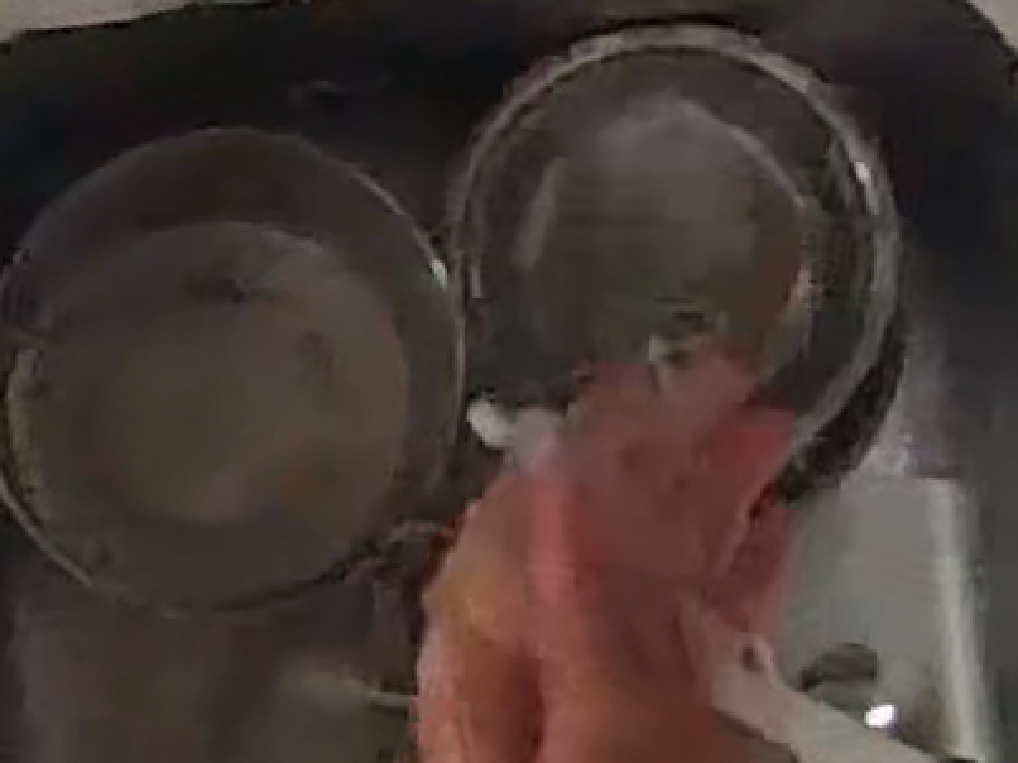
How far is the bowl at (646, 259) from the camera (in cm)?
71.9
